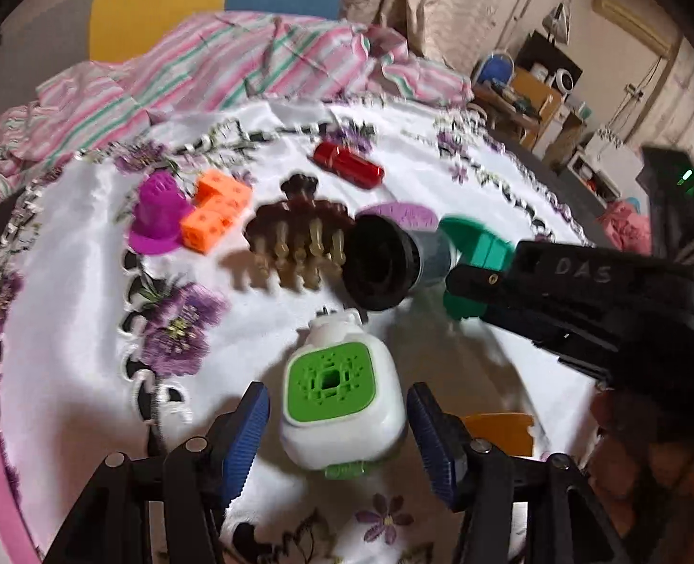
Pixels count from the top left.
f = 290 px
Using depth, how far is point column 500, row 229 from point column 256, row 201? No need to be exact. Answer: ~10 inches
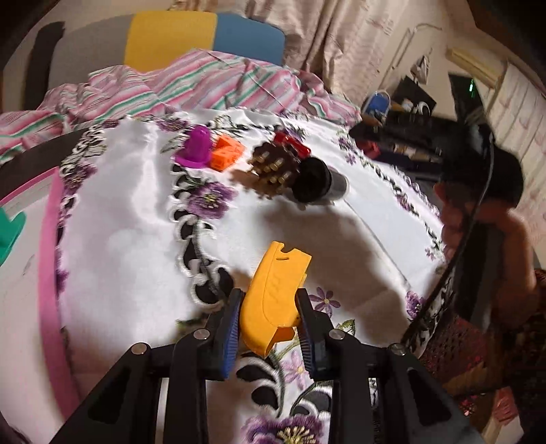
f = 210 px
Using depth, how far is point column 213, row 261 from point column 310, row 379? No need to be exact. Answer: ~5 inches
